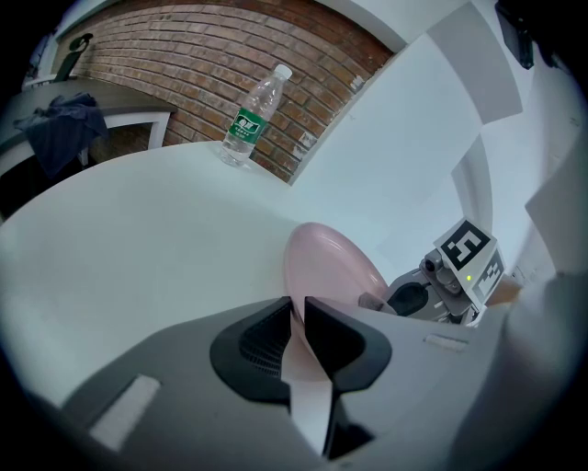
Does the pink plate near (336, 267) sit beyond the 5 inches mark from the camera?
Yes.
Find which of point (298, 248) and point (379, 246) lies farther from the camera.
point (379, 246)
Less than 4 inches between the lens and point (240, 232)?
No.
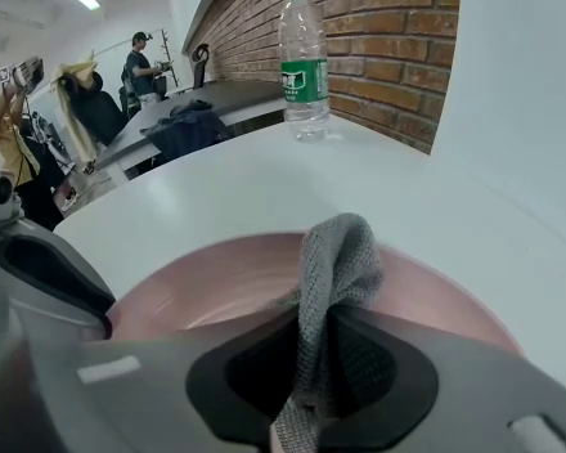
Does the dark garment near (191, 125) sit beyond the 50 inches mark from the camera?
No.
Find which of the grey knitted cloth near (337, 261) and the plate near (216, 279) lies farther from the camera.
plate
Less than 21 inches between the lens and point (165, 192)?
Yes.
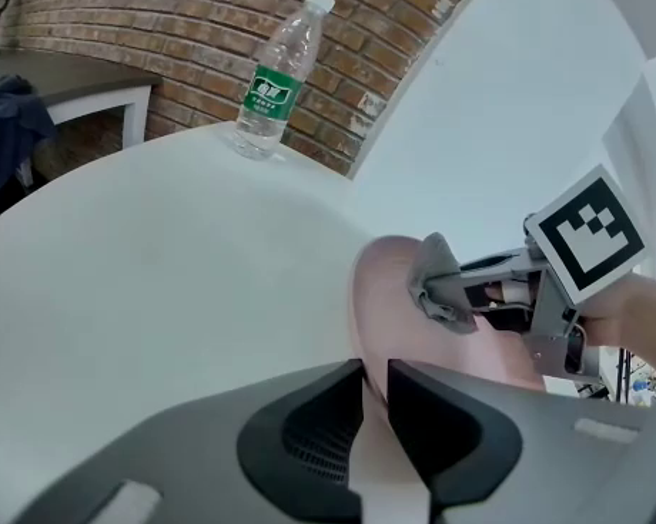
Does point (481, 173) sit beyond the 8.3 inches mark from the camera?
Yes.
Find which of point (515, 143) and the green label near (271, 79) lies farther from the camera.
point (515, 143)
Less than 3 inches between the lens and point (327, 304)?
No.
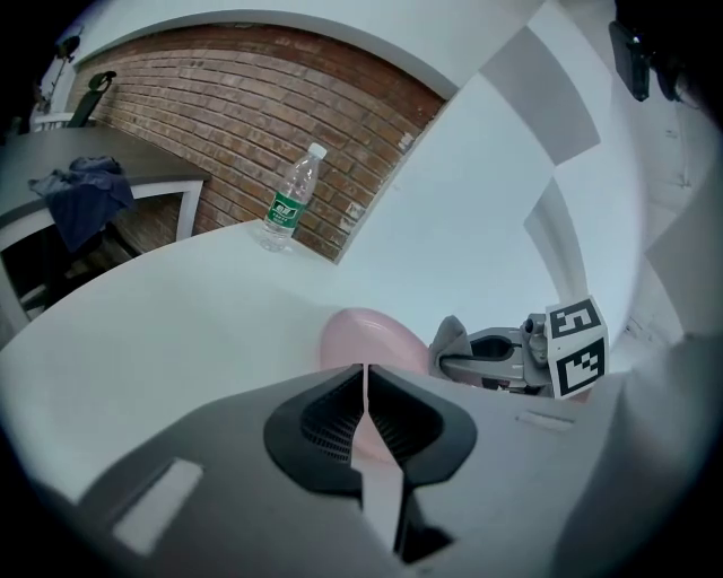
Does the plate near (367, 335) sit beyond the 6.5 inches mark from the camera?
Yes.
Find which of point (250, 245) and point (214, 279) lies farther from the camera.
point (250, 245)
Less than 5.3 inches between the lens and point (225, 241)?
No.
